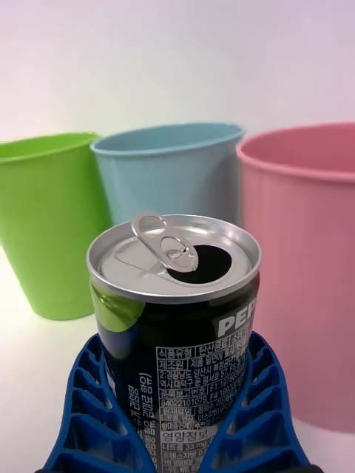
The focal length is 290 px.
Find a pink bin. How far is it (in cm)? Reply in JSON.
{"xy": [299, 201], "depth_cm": 16.3}
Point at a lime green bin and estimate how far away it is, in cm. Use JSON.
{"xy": [51, 204], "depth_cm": 32.5}
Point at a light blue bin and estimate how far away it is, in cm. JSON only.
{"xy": [188, 168], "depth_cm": 25.6}
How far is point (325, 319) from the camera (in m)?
0.194
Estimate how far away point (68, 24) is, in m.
0.415
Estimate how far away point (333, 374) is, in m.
0.214
